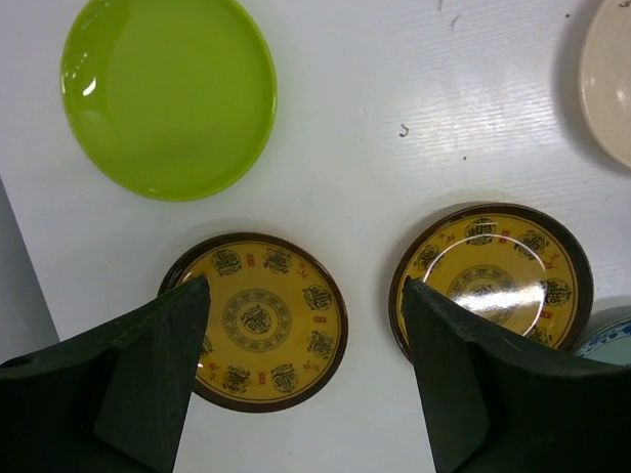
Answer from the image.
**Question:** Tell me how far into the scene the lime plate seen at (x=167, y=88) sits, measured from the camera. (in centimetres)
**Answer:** approx. 28.7 centimetres

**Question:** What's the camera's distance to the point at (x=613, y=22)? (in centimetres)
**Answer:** approx. 26.2 centimetres

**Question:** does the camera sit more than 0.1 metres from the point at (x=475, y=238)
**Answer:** yes

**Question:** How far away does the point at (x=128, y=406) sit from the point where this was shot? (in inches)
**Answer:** approx. 3.5 inches

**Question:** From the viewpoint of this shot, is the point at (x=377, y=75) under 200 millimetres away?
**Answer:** no

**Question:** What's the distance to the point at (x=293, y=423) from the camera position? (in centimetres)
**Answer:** approx. 34.6 centimetres

